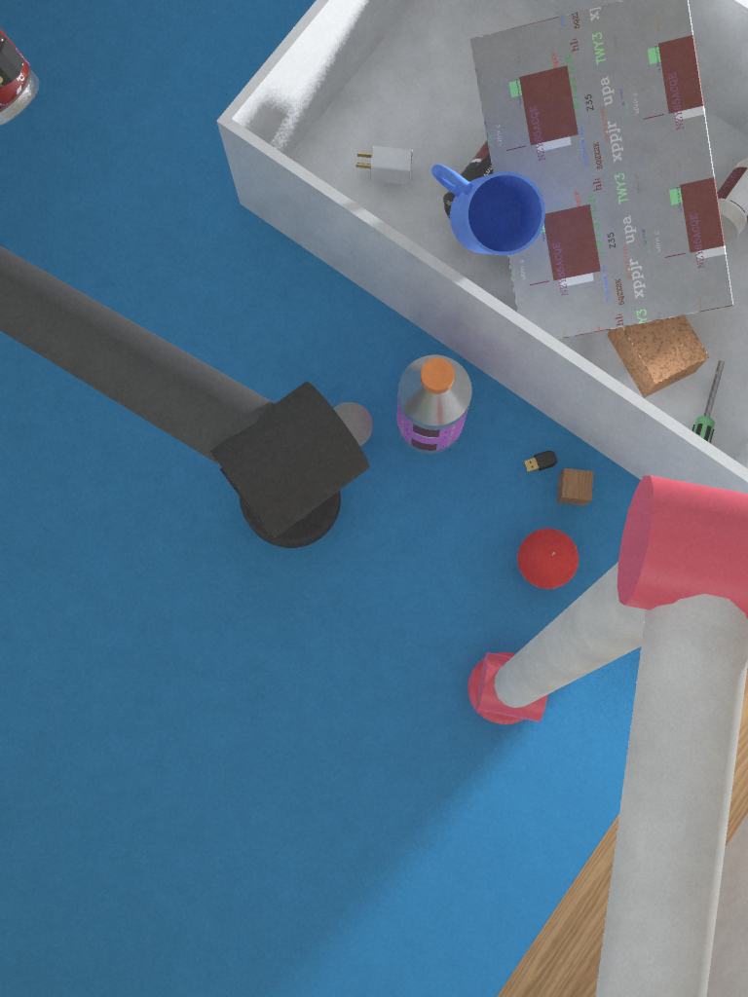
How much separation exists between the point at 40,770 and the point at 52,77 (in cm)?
75.5

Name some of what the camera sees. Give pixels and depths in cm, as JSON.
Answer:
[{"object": "bottle", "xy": [432, 403], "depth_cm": 99.0}, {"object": "box", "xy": [658, 351], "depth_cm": 108.4}]

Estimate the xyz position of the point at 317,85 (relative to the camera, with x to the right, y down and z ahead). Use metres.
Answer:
(-0.059, -0.434, 1.134)

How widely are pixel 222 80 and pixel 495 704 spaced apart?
74.8 centimetres

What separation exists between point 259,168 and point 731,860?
47.19 inches

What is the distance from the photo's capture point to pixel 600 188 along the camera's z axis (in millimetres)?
1019

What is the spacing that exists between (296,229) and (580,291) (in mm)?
306

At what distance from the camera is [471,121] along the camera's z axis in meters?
1.190

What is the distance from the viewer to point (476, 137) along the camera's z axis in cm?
118.6

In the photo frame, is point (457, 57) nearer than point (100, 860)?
No

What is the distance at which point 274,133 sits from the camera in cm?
111.4

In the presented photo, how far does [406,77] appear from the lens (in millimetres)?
1201

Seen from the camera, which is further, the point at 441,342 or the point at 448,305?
the point at 441,342

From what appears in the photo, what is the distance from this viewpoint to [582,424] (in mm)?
1084

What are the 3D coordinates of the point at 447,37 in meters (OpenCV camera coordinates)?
(0.082, -0.517, 1.210)

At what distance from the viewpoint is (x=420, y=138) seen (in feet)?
3.893

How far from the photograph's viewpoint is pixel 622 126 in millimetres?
1007

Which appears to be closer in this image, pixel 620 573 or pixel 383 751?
pixel 620 573
